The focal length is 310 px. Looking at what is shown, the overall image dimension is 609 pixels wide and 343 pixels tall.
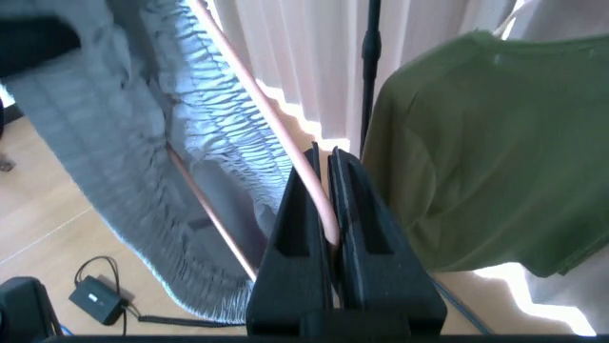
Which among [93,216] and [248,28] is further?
[93,216]

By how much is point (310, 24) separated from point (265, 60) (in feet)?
1.01

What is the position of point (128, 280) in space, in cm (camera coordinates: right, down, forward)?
(-71.1, 44.4, 124.6)

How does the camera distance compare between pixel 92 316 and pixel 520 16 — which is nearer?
pixel 520 16

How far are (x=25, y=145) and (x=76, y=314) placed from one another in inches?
53.75

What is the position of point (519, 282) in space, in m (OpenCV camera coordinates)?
(0.650, 0.333, 0.917)

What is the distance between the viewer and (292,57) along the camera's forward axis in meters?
0.96

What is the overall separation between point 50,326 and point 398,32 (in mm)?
782

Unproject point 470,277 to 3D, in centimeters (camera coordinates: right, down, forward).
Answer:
(52.1, 33.0, 95.3)

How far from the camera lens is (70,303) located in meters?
1.23

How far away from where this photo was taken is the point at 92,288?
1.22m

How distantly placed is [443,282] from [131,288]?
1164 mm

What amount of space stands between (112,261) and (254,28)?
112.4cm

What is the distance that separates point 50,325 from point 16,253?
142.4 centimetres

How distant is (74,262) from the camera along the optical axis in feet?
4.42

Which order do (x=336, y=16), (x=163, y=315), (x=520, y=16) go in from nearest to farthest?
(x=520, y=16), (x=336, y=16), (x=163, y=315)

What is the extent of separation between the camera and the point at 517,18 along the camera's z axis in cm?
49.6

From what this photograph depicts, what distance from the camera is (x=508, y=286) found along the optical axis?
0.92 metres

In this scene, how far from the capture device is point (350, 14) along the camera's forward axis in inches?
27.70

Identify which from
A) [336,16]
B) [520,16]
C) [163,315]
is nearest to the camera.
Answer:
[520,16]

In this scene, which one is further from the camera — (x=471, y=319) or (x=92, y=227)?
(x=92, y=227)

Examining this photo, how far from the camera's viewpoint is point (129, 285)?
123.1 centimetres

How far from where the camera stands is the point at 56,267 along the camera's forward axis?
1.35 meters
